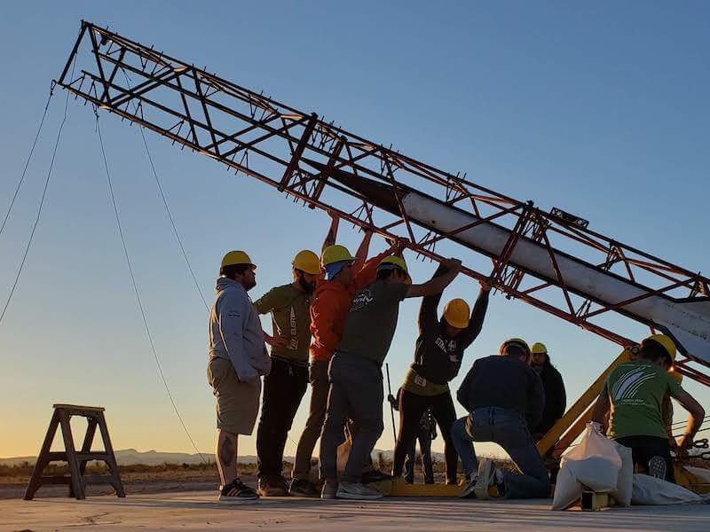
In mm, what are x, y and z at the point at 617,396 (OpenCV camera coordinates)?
(2274, 1139, 8856)

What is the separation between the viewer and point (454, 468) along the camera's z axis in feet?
36.3

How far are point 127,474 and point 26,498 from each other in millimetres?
15887

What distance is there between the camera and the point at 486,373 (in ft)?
30.2

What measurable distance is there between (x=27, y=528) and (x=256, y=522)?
145 cm

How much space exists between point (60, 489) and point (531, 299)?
8.69 meters

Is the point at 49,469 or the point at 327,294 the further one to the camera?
the point at 49,469

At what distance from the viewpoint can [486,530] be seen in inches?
204

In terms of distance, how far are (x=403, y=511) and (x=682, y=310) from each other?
8691 mm

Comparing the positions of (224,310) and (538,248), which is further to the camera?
(538,248)

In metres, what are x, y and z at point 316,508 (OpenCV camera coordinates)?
(-0.29, 1.81, 7.44)

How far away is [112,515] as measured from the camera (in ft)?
23.9

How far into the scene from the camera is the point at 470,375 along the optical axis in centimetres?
937

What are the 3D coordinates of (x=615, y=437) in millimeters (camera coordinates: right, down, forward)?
(2247, 1486, 8807)

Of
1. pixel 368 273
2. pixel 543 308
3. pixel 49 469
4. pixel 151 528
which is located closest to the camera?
pixel 151 528

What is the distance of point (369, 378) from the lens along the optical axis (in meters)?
8.85

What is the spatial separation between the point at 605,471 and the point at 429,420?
7.14 meters

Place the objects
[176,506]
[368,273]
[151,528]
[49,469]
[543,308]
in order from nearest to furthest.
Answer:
[151,528] → [176,506] → [368,273] → [543,308] → [49,469]

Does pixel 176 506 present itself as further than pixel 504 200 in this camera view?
No

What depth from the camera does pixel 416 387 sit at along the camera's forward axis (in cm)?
1048

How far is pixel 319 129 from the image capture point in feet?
51.1

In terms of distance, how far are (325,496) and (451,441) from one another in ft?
8.24

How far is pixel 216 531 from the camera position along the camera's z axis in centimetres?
550
